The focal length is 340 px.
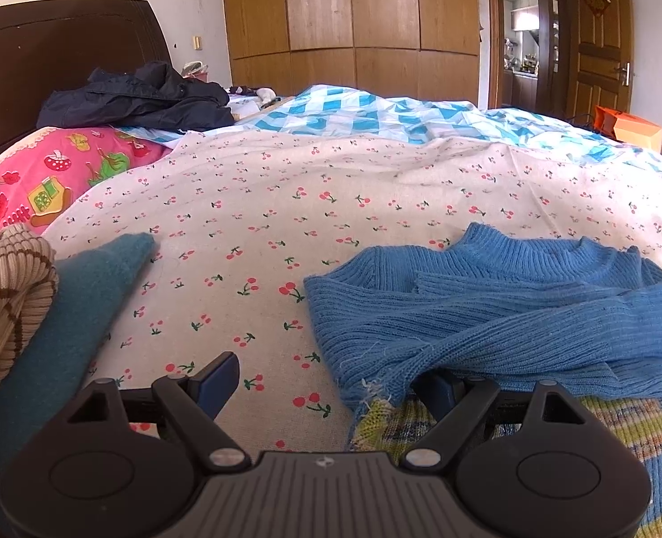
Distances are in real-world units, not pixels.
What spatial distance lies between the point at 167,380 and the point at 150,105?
0.670 m

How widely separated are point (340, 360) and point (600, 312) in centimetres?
15.6

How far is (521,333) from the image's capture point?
0.448ft

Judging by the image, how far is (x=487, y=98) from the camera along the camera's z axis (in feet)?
7.191

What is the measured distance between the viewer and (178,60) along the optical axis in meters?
1.306

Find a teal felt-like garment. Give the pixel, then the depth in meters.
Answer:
(75, 319), 0.164 meters

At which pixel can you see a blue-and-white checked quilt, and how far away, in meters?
(389, 113), 0.750 meters

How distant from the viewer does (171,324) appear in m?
0.194

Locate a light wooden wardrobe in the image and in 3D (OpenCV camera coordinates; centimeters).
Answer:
(353,28), at (14.9, -149.5, 168.2)

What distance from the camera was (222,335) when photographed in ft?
0.617

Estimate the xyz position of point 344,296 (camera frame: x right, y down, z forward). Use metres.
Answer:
(0.008, 0.016, 0.197)

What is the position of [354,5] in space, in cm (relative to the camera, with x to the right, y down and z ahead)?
(15.2, -162.6, 158.5)

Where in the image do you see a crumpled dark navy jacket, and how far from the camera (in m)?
(143,100), 0.526 m

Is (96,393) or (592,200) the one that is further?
(592,200)

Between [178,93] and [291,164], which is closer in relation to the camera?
[291,164]

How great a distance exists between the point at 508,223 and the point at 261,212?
0.245 m

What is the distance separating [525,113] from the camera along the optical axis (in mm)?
890

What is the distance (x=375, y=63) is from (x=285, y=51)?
1.883 feet

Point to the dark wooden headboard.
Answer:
(53,50)

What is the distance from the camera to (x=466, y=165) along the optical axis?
1.251ft

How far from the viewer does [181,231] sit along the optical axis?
0.288m

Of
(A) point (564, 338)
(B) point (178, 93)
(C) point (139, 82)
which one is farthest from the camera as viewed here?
(B) point (178, 93)
